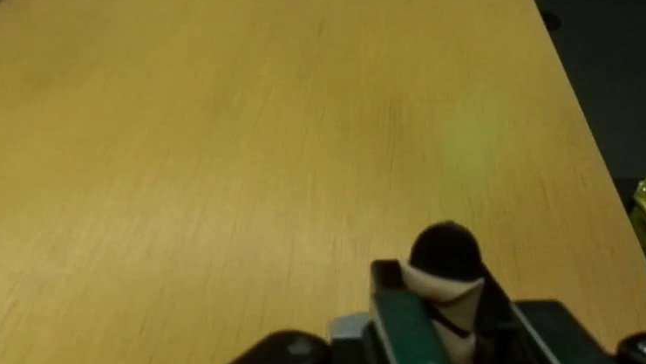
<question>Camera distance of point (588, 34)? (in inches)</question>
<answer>96 in</answer>
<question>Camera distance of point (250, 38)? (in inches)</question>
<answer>21 in</answer>
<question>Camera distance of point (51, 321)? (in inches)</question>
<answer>12 in</answer>
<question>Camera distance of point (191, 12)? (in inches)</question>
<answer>22 in</answer>
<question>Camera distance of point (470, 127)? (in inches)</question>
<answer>18 in</answer>
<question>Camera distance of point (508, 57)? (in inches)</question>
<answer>21 in</answer>
